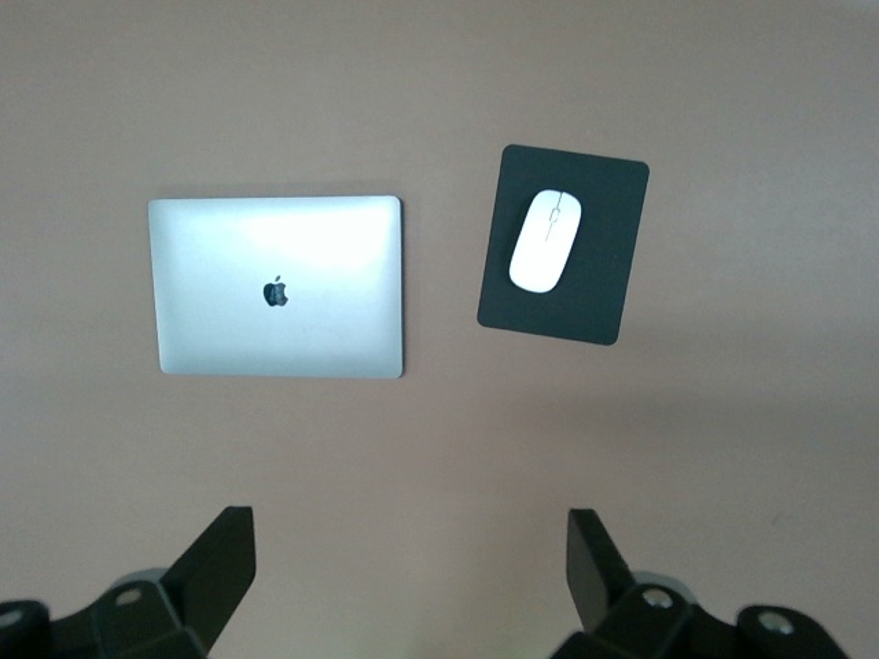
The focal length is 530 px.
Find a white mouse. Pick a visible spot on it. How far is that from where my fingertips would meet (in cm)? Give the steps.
Where the fingertips would meet: at (410, 536), depth ≈ 16.4 cm
White mouse: at (551, 225), depth ≈ 58.3 cm
Forward = object depth - fingertip depth = 58.3 - 16.4 = 41.9 cm
Right of the fingertips ≈ 12.8 cm
Down from the fingertips ≈ -18.2 cm
Straight-line distance = √(forward² + right² + down²) = √(41.9² + 12.8² + (-18.2)²) = 47.4 cm
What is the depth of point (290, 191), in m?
0.624
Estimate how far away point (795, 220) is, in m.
0.586
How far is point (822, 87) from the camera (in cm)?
56.5
